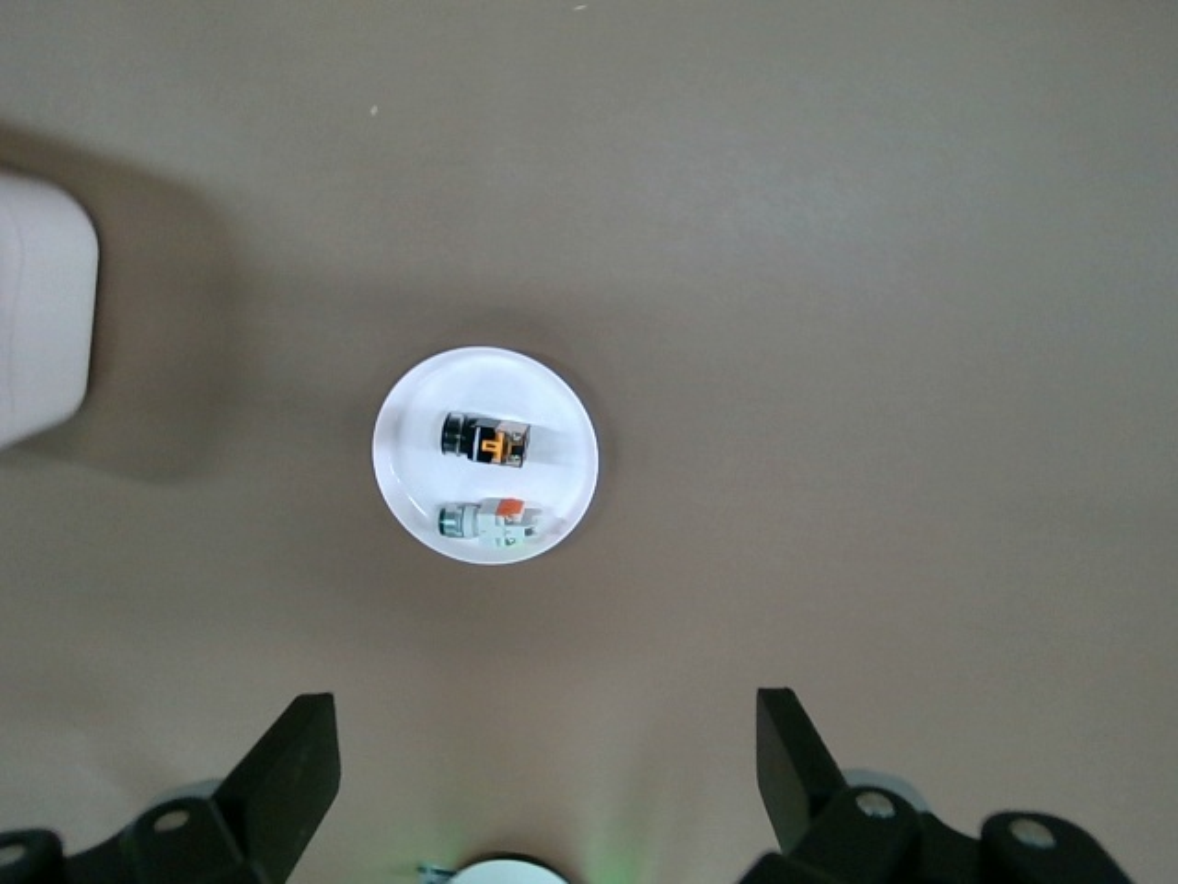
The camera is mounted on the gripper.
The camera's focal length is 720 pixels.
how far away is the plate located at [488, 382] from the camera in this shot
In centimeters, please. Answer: Roughly 57cm.
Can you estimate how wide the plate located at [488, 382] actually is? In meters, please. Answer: Close to 0.18m.
